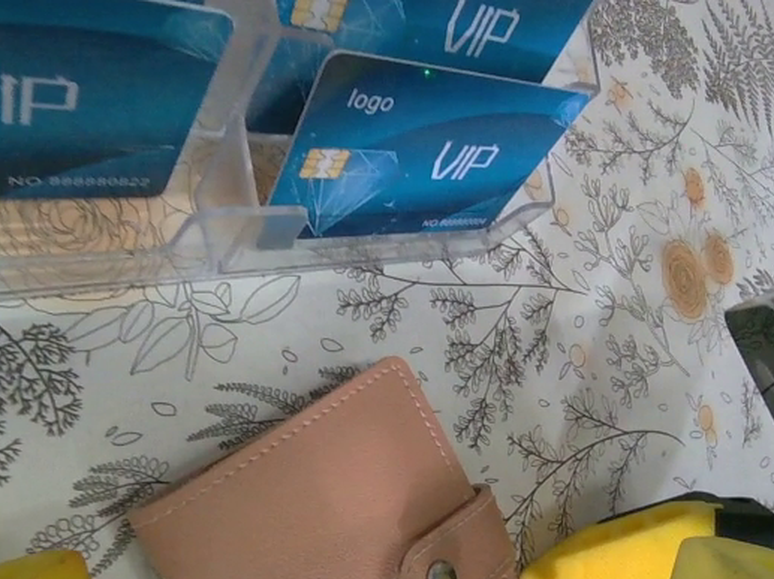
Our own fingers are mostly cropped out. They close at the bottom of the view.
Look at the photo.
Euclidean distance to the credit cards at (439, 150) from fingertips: 10.4 cm
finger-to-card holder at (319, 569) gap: 3.8 cm
